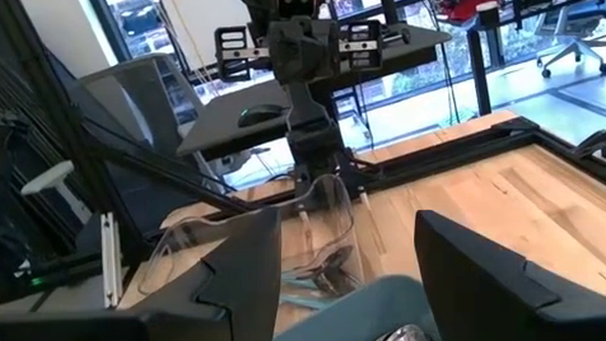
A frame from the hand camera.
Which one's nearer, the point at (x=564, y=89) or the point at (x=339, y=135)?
The point at (x=339, y=135).

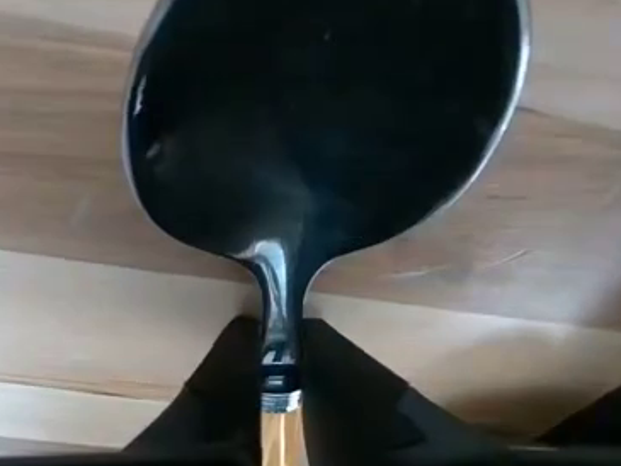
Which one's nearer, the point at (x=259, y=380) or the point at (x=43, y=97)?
The point at (x=43, y=97).

